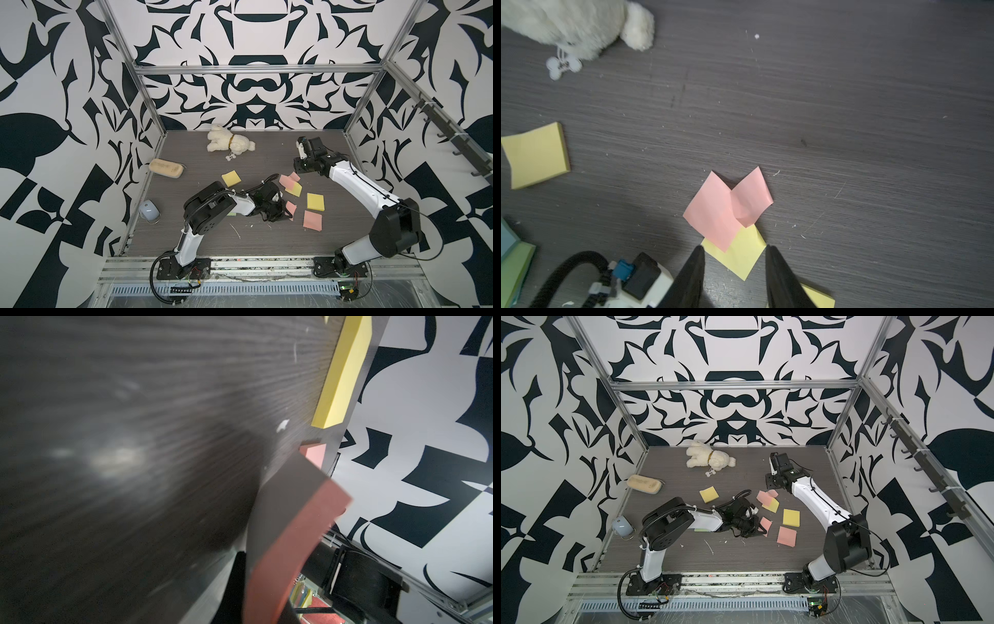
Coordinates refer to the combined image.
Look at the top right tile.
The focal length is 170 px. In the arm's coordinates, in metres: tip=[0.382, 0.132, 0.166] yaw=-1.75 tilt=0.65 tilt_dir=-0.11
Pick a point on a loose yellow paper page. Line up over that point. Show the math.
Loose yellow paper page: at (740, 258)
Spot straight below the gripper: (744, 218)
Gap right in the picture ≈ -0.006 m
Gap up in the picture ≈ -0.052 m
Picture right, in the arm's axes = (cos(yaw), sin(yaw)) = (cos(-1.75), sin(-1.75)) = (-0.178, -0.984)
Picture up, in the arm's axes = (-sin(yaw), cos(yaw)) = (0.984, -0.178)
Move = gap right · picture right + gap up · picture up = -0.006 · (-0.178, -0.984) + (-0.052) · (0.984, -0.178) = (-0.050, 0.015) m
New position = tip + move = (0.382, 0.132) + (-0.050, 0.015) = (0.332, 0.147) m
Length of the move = √((-0.050)² + 0.015²) = 0.052 m
Lined up already (within 0.02 m)? 0.052 ≥ 0.02, so no
